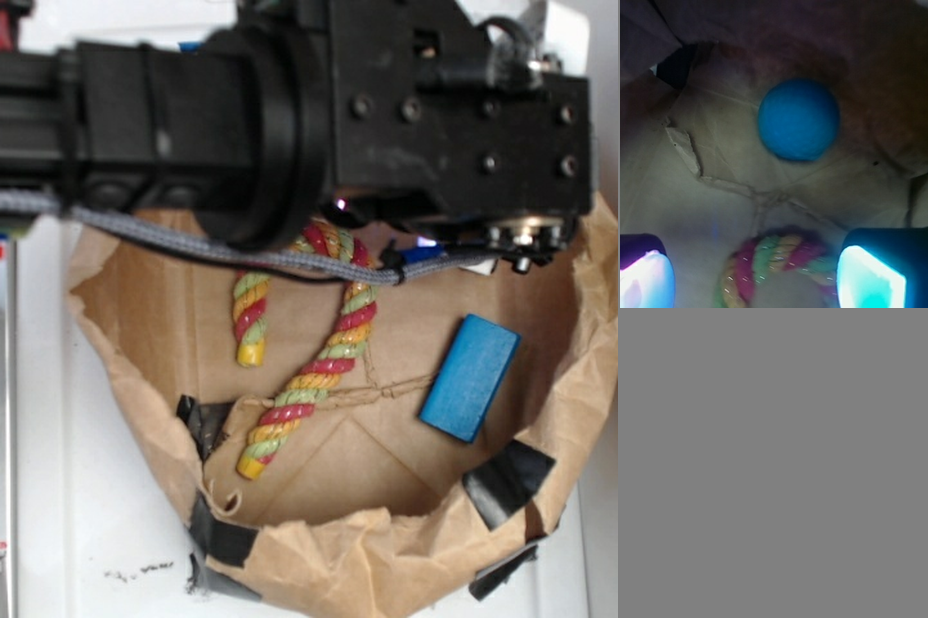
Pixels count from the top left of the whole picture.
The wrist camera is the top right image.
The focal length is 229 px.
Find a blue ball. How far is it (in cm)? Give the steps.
Pixel: (799, 119)
Edges: (798, 78), (798, 160)
Span in the image = 160 - 78 = 82 px
True span ≈ 3.9 cm
Distance from the camera = focal length · true span / span in the image = 229 · 3.9 / 82 = 10.9 cm
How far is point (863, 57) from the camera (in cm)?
8.9
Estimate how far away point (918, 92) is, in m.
0.091
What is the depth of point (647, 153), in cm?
11.9
